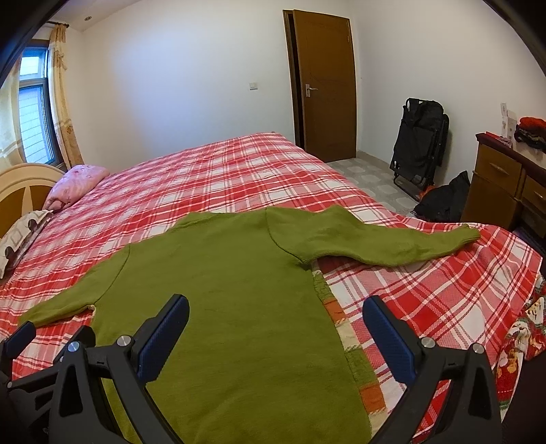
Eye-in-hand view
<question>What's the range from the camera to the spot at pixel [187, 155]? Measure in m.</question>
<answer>About 1.176 meters</answer>
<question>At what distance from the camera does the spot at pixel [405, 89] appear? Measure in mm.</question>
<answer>About 1444 millimeters</answer>
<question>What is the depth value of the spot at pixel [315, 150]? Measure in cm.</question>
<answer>About 244.2 centimeters</answer>
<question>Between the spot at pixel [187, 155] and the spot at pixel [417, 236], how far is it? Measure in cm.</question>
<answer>About 128.3 centimeters</answer>
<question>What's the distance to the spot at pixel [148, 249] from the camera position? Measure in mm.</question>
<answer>About 404 millimeters</answer>
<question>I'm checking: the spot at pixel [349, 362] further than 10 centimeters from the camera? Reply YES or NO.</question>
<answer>YES</answer>
